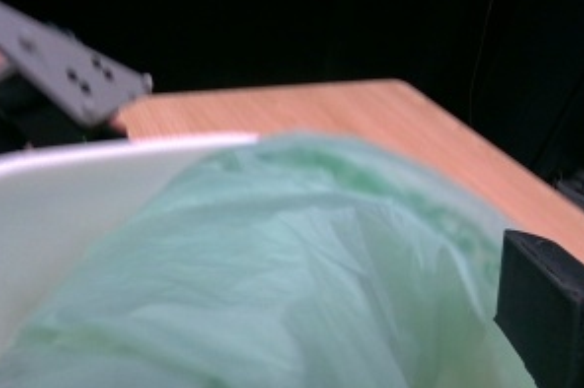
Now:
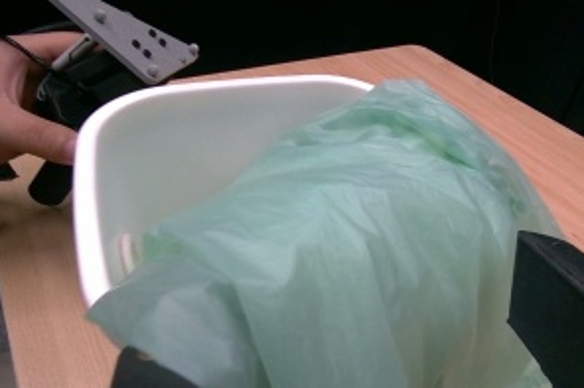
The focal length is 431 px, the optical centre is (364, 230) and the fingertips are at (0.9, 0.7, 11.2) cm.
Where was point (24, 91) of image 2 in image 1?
out of view
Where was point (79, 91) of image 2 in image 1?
out of view
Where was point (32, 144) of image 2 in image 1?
out of view
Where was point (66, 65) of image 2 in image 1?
out of view
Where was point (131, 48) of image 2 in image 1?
[64, 80]
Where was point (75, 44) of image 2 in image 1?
out of view
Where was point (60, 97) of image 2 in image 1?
out of view
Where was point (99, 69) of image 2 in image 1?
[27, 97]
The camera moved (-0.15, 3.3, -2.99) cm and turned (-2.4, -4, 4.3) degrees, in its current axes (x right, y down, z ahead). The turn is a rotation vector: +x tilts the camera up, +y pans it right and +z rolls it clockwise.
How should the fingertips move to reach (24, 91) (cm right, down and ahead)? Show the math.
In image 1: out of view, so can't triangulate
Estimated depth: about 25.3 cm
Right of the camera: about -20.2 cm
Down from the camera: about -8.3 cm
Offset = (right, down, depth) - fingertips = (-20.2, -8.3, 25.3) - (0.9, 0.7, 11.2) = (-21.1, -9.0, 14.1) cm
Would closing now pinch that exact spot? no
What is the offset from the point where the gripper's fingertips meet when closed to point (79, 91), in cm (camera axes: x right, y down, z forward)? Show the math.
In image 1: out of view, so can't triangulate
Estimated depth: about 25.2 cm
Right of the camera: about -16.8 cm
Down from the camera: about -8.2 cm
Offset = (right, down, depth) - fingertips = (-16.8, -8.2, 25.2) - (0.9, 0.7, 11.2) = (-17.7, -8.9, 14.0) cm
Would closing now pinch that exact spot? no
